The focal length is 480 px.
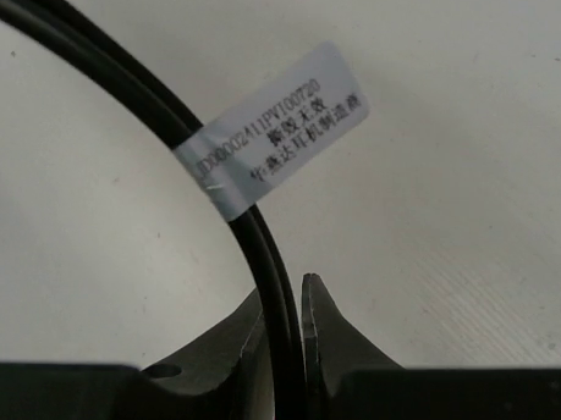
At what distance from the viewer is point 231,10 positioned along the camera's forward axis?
41.9 cm

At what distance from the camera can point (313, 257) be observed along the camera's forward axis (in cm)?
33.2

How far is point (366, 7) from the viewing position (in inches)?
14.78

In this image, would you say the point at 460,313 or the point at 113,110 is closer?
the point at 460,313

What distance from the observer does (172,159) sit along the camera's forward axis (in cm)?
39.5

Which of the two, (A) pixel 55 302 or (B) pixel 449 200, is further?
(A) pixel 55 302

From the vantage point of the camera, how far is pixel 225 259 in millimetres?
354

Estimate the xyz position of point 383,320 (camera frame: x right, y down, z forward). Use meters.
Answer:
(0.067, 0.072, 0.304)

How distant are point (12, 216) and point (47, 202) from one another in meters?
0.04

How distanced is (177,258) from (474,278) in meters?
0.21

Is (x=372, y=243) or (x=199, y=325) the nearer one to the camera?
(x=372, y=243)

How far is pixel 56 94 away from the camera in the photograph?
460 mm

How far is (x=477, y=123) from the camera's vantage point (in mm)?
320

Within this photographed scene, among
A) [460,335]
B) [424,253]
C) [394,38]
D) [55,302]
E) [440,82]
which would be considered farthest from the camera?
[55,302]

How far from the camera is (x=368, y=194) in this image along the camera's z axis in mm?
332

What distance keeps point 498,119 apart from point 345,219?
0.12 m

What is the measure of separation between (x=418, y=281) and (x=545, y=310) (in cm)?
7.7

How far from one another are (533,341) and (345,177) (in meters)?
0.16

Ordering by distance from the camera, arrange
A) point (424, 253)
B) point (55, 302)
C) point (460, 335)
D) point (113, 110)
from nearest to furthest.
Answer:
point (460, 335), point (424, 253), point (55, 302), point (113, 110)

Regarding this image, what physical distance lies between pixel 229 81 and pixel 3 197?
0.762 feet

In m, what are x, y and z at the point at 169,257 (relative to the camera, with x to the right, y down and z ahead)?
(-0.084, 0.036, 0.371)

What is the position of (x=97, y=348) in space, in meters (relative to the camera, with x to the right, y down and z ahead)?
(-0.139, 0.106, 0.369)

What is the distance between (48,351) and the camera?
1.258 feet
